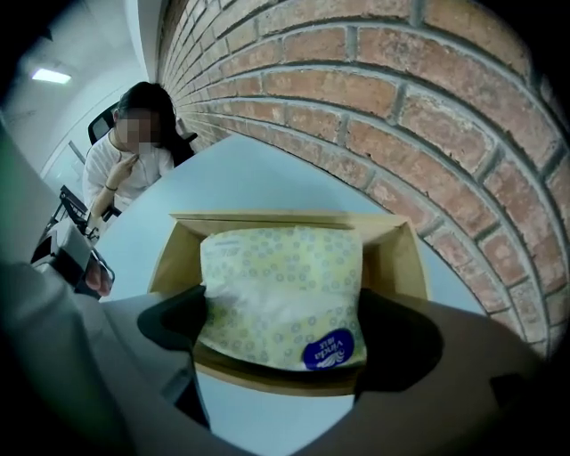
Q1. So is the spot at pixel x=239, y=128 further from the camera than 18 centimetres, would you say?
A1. yes

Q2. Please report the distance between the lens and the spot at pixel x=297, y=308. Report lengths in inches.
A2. Close to 2.9 inches.

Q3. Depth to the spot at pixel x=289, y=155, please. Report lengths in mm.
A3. Estimated at 291 millimetres.

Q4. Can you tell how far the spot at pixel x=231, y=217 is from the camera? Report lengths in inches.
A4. Its depth is about 4.4 inches.

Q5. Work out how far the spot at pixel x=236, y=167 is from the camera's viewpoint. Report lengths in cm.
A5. I'd say 28.6 centimetres.

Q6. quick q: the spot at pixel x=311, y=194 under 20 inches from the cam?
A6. yes

